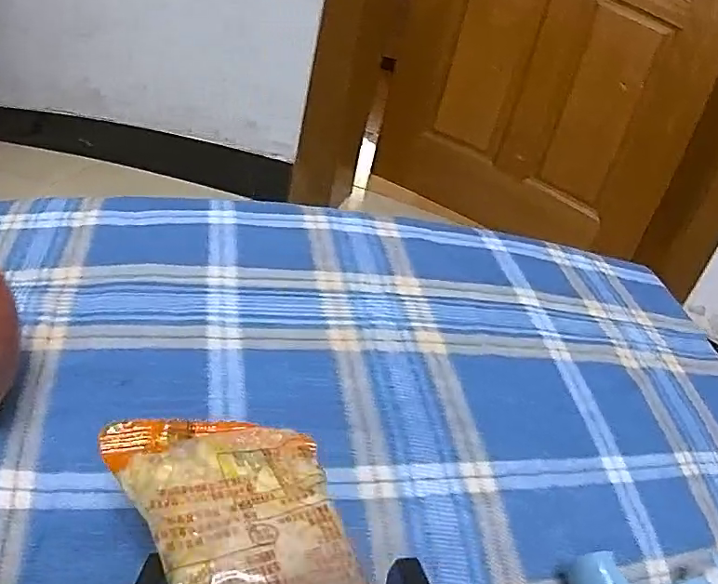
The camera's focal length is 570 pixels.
Input: Could you check if the surface at 314,30 is closer to the camera than 70 cm?
Output: no
Input: Estimate the distance from the camera to the surface at 657,561.
Output: 17.3 cm
Input: Between the surface at 484,19 and the surface at 589,459, which is nearer the lens?
Output: the surface at 589,459
Input: does the camera sit more than 80 cm from the surface at 702,326
Output: yes
Input: Does the surface at 51,425 appear closer to the camera than the surface at 50,564 in this picture?
Output: no
Input: how far is it the surface at 314,30 to the surface at 50,564
Output: 125.2 cm
Input: How far apart are the surface at 702,326 and the surface at 657,561 in real space, point to point?
Output: 131.0 cm
